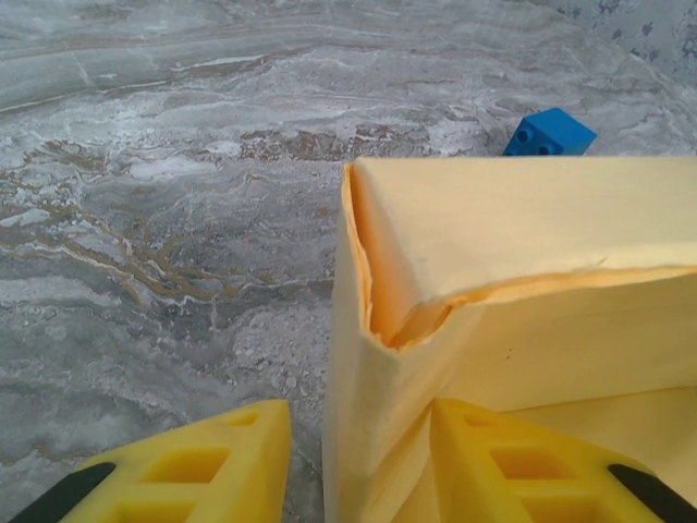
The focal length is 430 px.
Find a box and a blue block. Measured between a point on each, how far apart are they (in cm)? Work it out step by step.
Box: at (512, 234), depth ≈ 6.2 cm
Blue block: at (550, 133), depth ≈ 24.5 cm
Offset in the image plane ≈ 11.4 cm
Depth offset = 24.5 - 6.2 = 18.3 cm
Straight-line distance = sqrt(offset in the image plane^2 + depth offset^2) = sqrt(11.4^2 + 18.3^2) = 21.6 cm
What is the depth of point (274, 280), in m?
0.178
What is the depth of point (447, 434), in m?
0.077
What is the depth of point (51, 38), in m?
0.255
